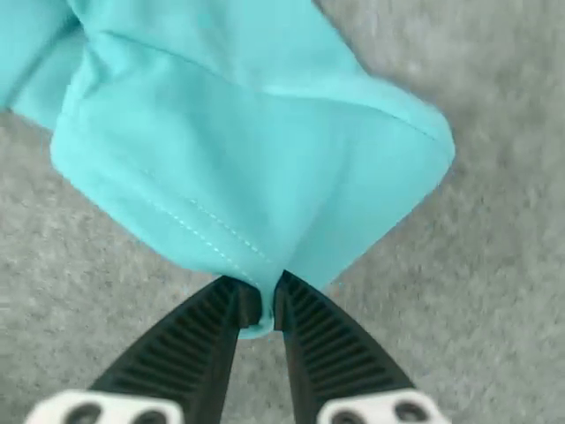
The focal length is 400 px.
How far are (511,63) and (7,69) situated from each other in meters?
0.24

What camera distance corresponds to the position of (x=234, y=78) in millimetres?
166

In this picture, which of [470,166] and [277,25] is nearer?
[277,25]

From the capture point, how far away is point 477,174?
231 millimetres

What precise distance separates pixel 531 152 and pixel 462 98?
2.19 inches

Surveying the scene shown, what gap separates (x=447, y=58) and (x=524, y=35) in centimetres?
4.3

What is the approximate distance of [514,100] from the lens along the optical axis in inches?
8.63

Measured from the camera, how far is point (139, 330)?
238mm

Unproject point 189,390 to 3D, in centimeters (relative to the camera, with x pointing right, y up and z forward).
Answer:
(-2.1, -3.6, 8.2)

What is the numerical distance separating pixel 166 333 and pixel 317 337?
3.7cm

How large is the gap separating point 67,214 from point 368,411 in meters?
0.20

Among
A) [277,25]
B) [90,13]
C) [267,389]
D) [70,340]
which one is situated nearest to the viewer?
[90,13]

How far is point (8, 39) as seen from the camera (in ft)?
0.50

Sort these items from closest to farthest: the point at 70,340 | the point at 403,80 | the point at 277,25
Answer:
the point at 277,25 → the point at 403,80 → the point at 70,340

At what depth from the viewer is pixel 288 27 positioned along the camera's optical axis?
0.17m

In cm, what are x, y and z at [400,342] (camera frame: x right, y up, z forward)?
(7.2, -8.5, 26.2)

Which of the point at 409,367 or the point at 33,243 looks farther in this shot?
the point at 409,367

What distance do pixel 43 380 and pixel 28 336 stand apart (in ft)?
0.10

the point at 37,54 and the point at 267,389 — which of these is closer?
the point at 37,54

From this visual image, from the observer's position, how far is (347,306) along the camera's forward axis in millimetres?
249

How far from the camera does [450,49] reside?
8.13 inches

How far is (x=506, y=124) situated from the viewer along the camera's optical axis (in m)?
0.22

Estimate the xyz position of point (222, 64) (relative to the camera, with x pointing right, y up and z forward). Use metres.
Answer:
(-0.028, 0.061, 0.164)
